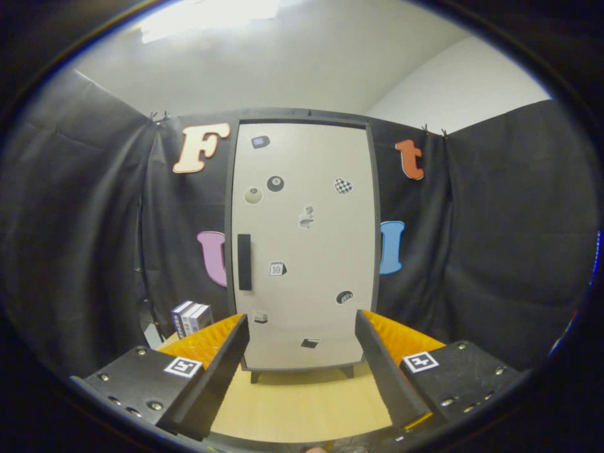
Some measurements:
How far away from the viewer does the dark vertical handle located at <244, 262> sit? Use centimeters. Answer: 44 centimeters, roughly.
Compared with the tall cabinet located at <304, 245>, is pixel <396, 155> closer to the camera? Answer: No
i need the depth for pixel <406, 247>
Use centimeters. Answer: It's about 102 centimeters away.
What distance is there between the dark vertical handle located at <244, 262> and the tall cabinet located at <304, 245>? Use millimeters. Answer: About 143 millimeters.
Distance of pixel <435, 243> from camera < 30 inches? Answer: No
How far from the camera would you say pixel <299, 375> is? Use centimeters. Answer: About 55 centimeters from the camera.
